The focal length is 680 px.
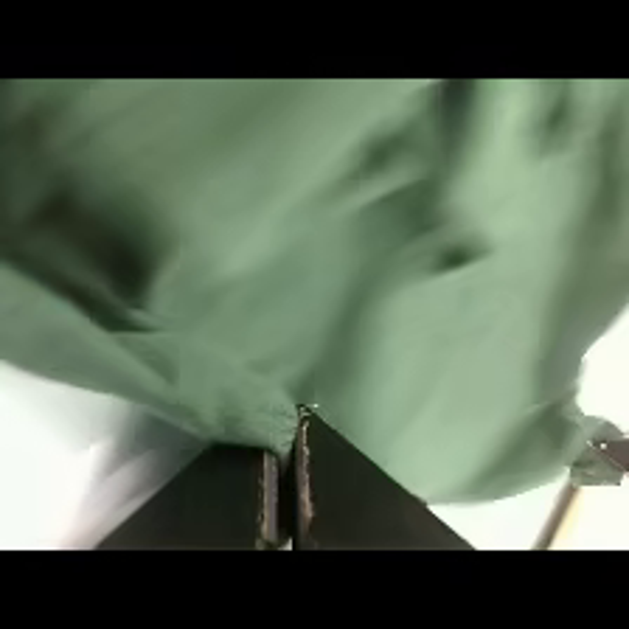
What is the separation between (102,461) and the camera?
232mm

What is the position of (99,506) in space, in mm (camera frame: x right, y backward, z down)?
(-68, -238, 64)

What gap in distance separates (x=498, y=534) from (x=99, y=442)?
44.8cm

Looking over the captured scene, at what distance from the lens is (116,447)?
23.4 centimetres

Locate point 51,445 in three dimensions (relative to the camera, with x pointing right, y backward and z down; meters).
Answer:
(-0.076, -0.214, 0.038)

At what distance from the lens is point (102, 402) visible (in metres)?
0.22

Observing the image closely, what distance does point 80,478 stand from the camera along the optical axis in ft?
0.75

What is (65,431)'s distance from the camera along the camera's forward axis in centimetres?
21.6

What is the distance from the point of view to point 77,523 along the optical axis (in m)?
0.23

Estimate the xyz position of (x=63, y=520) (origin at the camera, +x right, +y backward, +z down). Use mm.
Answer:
(-78, -229, 66)

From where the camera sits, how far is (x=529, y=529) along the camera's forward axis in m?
0.64

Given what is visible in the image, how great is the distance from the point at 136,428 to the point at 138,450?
1.0 centimetres

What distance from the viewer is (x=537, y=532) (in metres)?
0.67

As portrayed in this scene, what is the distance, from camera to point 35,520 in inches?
8.69
